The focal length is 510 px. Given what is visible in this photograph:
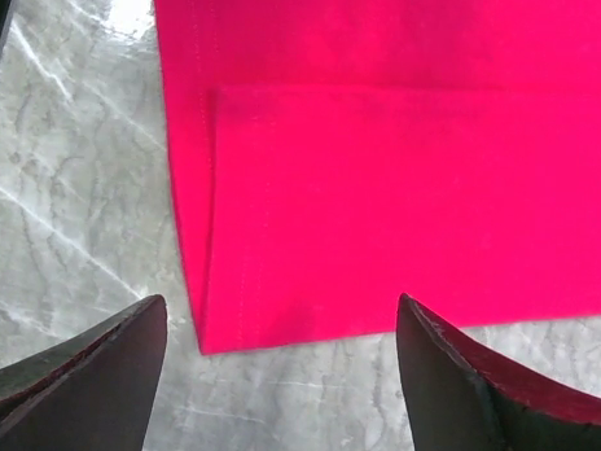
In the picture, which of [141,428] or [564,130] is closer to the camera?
[141,428]

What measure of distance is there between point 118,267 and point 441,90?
14.9cm

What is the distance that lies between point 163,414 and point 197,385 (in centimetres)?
1.9

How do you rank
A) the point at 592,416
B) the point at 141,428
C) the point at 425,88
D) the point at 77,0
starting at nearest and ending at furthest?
1. the point at 592,416
2. the point at 141,428
3. the point at 77,0
4. the point at 425,88

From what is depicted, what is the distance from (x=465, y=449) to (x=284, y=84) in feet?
0.50

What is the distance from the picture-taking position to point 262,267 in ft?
0.68

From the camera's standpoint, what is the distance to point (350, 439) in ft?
0.74

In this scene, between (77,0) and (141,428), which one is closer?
(141,428)

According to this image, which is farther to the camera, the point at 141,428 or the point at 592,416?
the point at 141,428

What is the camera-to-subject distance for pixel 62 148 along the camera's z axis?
19.1 centimetres

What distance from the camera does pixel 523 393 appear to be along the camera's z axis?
7.8 centimetres

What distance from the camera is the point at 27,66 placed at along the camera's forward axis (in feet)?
0.61

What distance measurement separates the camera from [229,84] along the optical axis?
0.646 ft

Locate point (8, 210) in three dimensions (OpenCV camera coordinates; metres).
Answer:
(-0.110, -0.006, 0.191)

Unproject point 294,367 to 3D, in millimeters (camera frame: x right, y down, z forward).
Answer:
(-3, 61, 217)

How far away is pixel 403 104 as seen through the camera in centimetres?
21.0

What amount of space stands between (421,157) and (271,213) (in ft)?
0.22

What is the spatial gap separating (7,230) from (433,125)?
0.568 feet

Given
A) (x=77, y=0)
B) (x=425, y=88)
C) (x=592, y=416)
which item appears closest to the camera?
(x=592, y=416)

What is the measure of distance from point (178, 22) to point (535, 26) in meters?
0.14

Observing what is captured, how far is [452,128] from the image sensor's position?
215 mm

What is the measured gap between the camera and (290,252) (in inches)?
8.26

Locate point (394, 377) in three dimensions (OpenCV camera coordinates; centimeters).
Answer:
(4.2, 6.8, 22.6)
